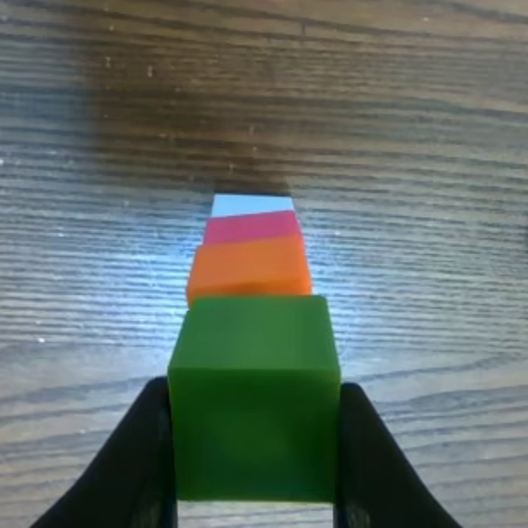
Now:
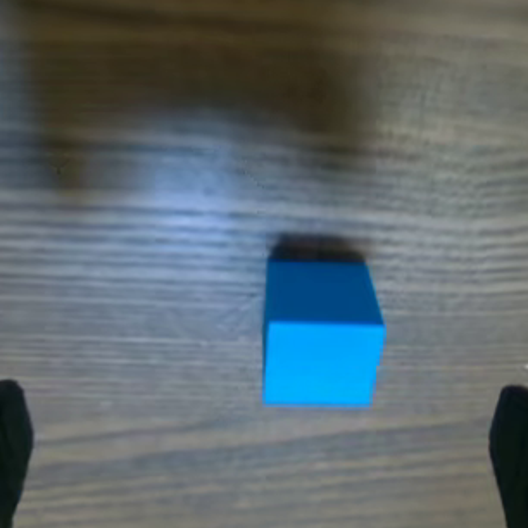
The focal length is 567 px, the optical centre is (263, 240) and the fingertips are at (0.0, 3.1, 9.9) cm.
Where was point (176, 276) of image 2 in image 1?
[497, 220]
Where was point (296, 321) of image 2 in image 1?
out of view
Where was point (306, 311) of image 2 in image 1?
out of view
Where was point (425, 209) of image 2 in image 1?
out of view
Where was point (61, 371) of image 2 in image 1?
[385, 305]
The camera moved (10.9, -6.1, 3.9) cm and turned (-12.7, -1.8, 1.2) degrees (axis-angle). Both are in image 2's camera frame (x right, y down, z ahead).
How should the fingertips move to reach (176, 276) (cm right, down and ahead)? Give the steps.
Same point in image 1: (497, 220)
Lens distortion: small
Without the rotation = (497, 220) rotated by (12.7, 1.8, -1.2) degrees = (525, 84)
Shift in x = 525 - 176 = 349 px
Pixels from centre = 525 - 263 = 262 px
Depth = (focal length × move right - pixels from centre × move ahead) / shift = (567 × 10.9 - 262 × 3.9) / 349 = (6180.3 - 1021.8) / 349 = 5158.5 / 349 = 14.8 cm
Right of the camera = (x - centre x) × depth / focal length = (176 - 263) × 14.8 / 567 = -2.3 cm
Down from the camera = (y - centre y) × depth / focal length = (276 - 240) × 14.8 / 567 = 0.9 cm
Offset = (right, down, depth) - fingertips = (-2.3, 0.9, 14.8) - (0.0, 3.1, 9.9) = (-2.3, -2.2, 4.9) cm
Between the fingers? no
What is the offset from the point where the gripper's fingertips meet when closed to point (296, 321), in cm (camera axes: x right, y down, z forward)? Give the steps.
Same point in image 1: out of view, so can't triangulate
Depth ≈ 12.4 cm
Right of the camera = (x - centre x) × depth / focal length = (296 - 263) × 12.4 / 567 = 0.7 cm
Down from the camera = (y - centre y) × depth / focal length = (321 - 240) × 12.4 / 567 = 1.8 cm
Offset = (right, down, depth) - fingertips = (0.7, 1.8, 12.4) - (0.0, 3.1, 9.9) = (0.7, -1.3, 2.5) cm
Between the fingers? no
